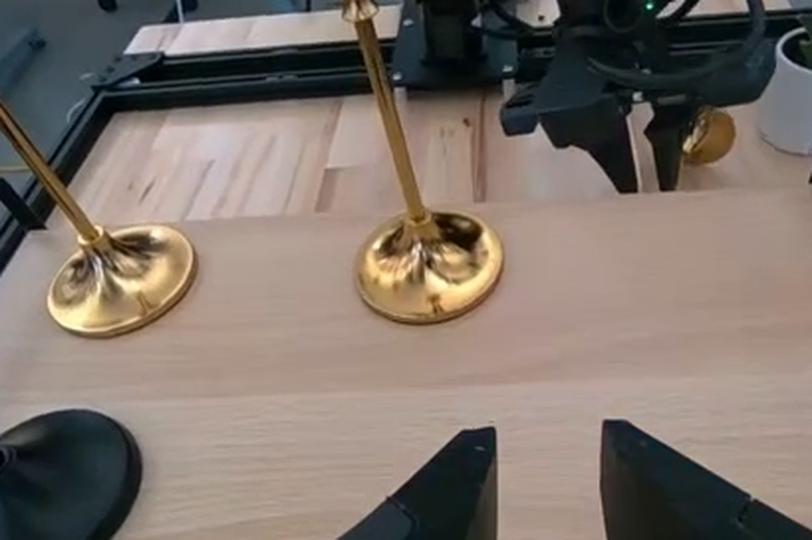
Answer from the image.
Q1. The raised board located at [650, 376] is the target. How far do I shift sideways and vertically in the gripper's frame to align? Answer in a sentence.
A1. In the gripper's own frame, pointing the fingers straight at the raised board located at [650, 376] calls for a shift of 5.0 centimetres to the right and 4.2 centimetres down.

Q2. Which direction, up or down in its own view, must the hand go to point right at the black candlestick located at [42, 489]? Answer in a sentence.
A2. Going by the hand-eye camera, the hand must shift toward the black candlestick located at [42, 489] down.

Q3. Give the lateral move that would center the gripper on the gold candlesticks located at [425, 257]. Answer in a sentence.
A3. Centering the tool tip on the gold candlesticks located at [425, 257] calls for a sideways translation of 4.0 centimetres to the left.

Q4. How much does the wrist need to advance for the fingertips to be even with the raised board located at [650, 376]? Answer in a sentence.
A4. Only counting the approach direction, the raised board located at [650, 376] is forward of the fingertip plane by 13.3 centimetres.

